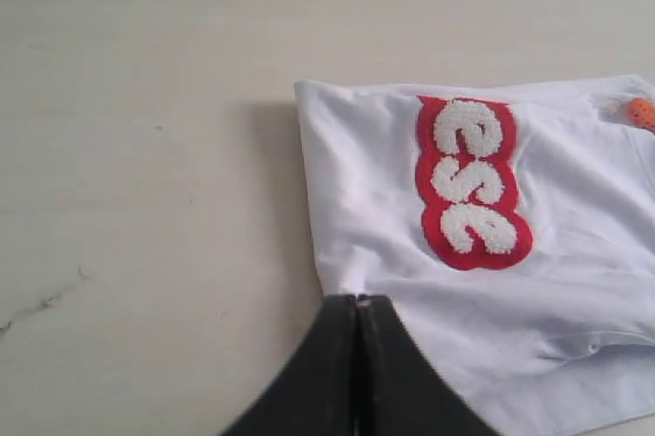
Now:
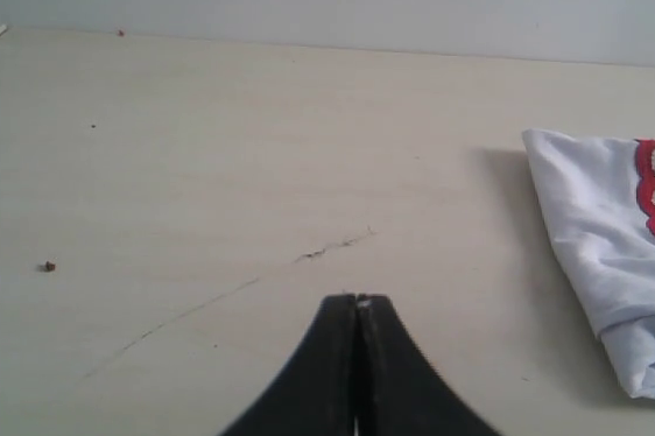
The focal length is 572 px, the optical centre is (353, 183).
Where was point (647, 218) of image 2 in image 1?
[423, 208]
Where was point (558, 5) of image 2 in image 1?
out of view
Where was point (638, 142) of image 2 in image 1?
[421, 103]
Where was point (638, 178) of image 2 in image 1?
[418, 153]
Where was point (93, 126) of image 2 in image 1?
out of view
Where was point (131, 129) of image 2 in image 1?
out of view
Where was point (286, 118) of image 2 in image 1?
out of view
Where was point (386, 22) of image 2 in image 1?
out of view
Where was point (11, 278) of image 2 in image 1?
out of view
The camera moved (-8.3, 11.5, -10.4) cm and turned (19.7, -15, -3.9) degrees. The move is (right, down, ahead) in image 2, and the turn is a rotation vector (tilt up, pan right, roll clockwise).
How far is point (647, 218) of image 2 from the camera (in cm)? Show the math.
Same point in image 1: (423, 208)
Lens distortion: small
With the camera's turn undone = (423, 208) rotated by (-19.7, 15, 3.9) degrees = (589, 439)
Disparity in y = 439 − 218 = 221 px
Pixels from centre = 439 − 183 = 256 px
Depth = (focal length × move down − pixels from centre × move ahead) / disparity = (572 × 11.5 − 256 × (-10.4)) / 221 = (6578 − (-2662.4)) / 221 = 9240.4 / 221 = 41.8 cm
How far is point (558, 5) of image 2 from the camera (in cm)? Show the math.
Same point in image 1: out of view, so can't triangulate
Depth by eye ≈ 65.4 cm
